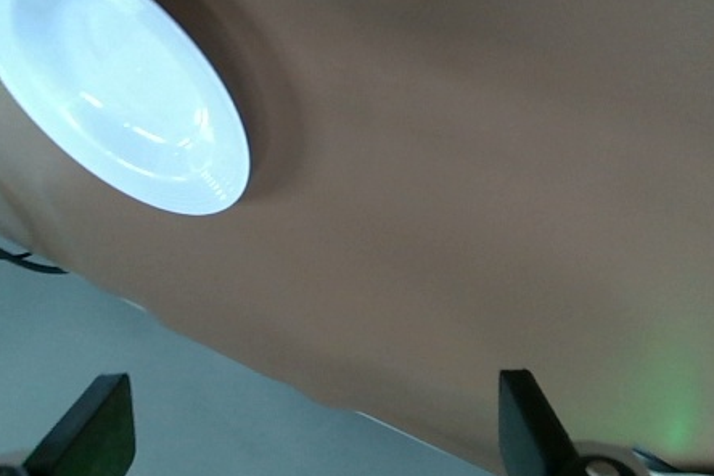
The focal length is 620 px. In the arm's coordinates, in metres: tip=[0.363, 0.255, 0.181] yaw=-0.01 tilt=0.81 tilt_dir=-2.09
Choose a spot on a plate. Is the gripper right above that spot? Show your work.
Plate: pixel (100, 81)
Spot straight below the gripper: (516, 28)
Gap right in the image ≈ -0.281 m
Gap up in the image ≈ -0.125 m
Image right, in the arm's axes = (cos(yaw), sin(yaw)) = (cos(-0.01), sin(-0.01)) = (1.000, -0.010)
Image up, in the arm's axes = (-sin(yaw), cos(yaw)) = (0.010, 1.000)
Move = gap right * image right + gap up * image up = -0.281 * (1.000, -0.010) + (-0.125) * (0.010, 1.000) = (-0.282, -0.122) m
New position = tip + move = (0.363, 0.255) + (-0.282, -0.122) = (0.081, 0.133) m
Length of the move = sqrt((-0.282)^2 + (-0.122)^2) = 0.307 m
Lined up (within 0.02 m)? 0.307 >= 0.02, so no
